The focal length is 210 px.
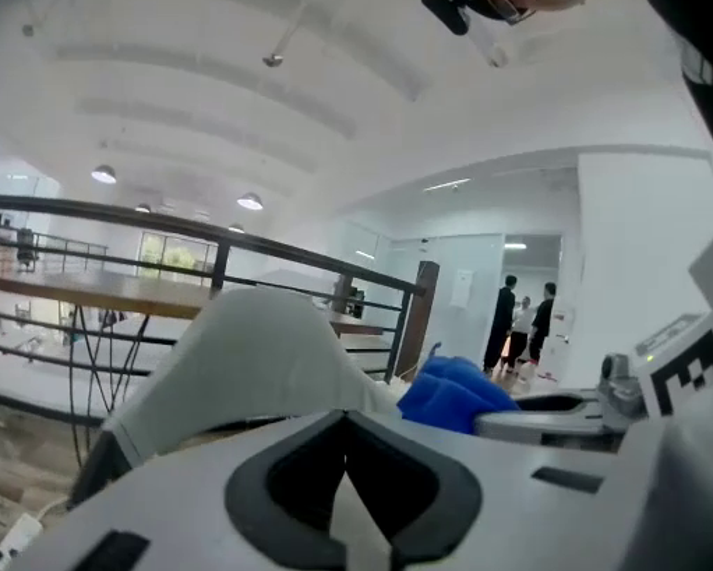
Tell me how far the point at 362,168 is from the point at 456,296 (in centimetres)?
264.2

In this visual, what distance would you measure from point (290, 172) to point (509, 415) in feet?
17.265

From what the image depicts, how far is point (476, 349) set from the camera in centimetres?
314.8

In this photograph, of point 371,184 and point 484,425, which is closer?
point 484,425

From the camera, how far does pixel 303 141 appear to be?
11.704 feet

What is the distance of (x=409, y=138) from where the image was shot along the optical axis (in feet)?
7.751

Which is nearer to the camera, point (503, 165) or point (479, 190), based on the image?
point (503, 165)

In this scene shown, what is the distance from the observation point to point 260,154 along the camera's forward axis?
3.827 m

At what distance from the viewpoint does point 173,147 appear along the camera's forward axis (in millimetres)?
3170

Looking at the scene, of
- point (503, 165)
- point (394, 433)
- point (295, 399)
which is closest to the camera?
point (394, 433)

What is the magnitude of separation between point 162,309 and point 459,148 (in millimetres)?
2421

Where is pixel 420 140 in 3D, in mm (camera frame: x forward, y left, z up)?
(2214, -757, 1695)

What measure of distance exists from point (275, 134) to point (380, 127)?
1.928 meters

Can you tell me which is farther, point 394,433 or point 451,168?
point 451,168

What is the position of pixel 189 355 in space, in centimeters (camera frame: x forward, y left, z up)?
(26.7, 26.7, -10.7)

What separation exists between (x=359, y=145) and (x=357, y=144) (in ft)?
0.259

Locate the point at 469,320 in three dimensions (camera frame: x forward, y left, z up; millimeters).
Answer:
(3353, -1920, -558)

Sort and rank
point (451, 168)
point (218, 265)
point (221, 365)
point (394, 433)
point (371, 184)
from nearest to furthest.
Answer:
1. point (394, 433)
2. point (221, 365)
3. point (218, 265)
4. point (451, 168)
5. point (371, 184)

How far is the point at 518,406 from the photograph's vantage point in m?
0.136

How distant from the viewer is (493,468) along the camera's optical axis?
0.047 metres

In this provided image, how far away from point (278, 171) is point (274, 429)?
531.4cm

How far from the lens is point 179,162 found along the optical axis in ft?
11.833

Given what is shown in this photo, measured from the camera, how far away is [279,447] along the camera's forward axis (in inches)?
2.39
